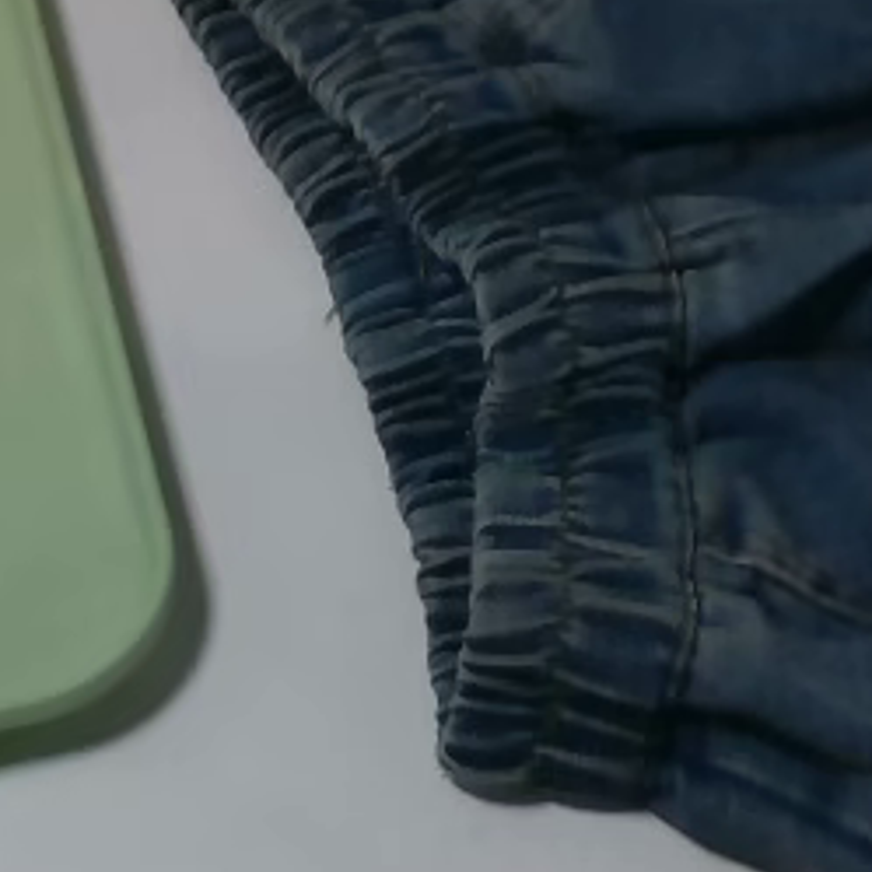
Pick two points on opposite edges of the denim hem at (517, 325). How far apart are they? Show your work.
Physical span ≈ 6.6 cm
Endpoints: (361, 381), (675, 270)
Apparent span = √((675 − 361)² + (381 − 270)²) = 333 px
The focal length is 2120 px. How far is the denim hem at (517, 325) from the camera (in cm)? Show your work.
Distance = focal length × physical span / apparent span = 2120 × 6.6 / 333 = 42.0 cm
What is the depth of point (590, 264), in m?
0.43
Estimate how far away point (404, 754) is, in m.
0.40
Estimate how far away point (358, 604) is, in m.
0.42
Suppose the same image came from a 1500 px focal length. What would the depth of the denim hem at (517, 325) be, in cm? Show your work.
Distance = focal length × physical span / apparent span = 1500 × 6.6 / 333 = 29.7 cm
